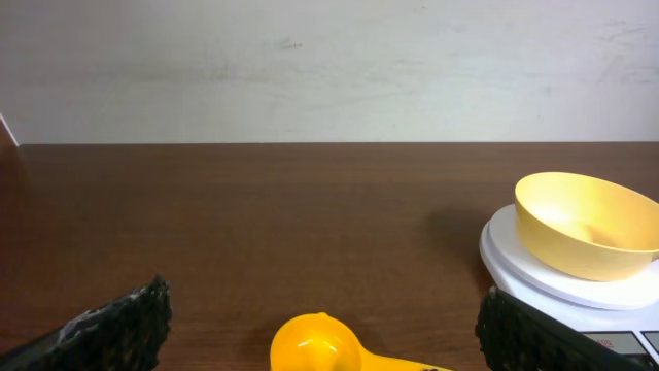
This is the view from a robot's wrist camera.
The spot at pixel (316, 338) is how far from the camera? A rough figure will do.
I'd say 25 cm.

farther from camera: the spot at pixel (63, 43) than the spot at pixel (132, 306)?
Yes

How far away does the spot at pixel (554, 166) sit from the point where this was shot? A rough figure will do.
The camera is 54 cm from the spot at pixel (554, 166).

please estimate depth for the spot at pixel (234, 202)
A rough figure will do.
Somewhere near 45 cm.

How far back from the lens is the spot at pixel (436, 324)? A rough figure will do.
Roughly 29 cm from the viewpoint.

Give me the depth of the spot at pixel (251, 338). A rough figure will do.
27 cm or so.

